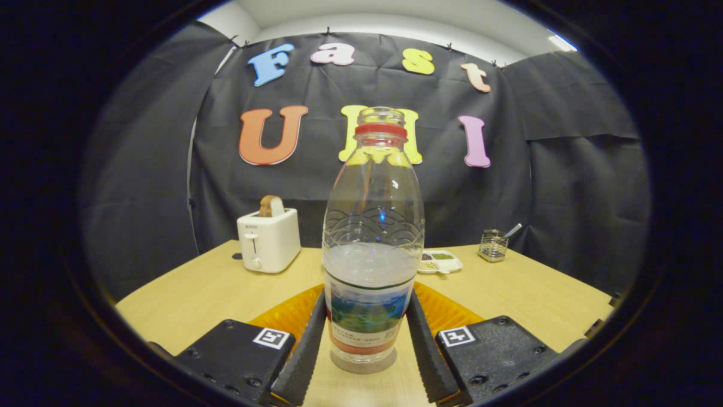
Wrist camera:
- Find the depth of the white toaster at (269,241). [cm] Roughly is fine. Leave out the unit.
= 37
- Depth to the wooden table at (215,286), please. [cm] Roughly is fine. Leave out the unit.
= 28
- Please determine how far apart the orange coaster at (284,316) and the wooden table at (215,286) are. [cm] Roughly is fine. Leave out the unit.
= 34
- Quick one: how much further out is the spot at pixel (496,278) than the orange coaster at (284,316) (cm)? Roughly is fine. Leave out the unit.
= 27
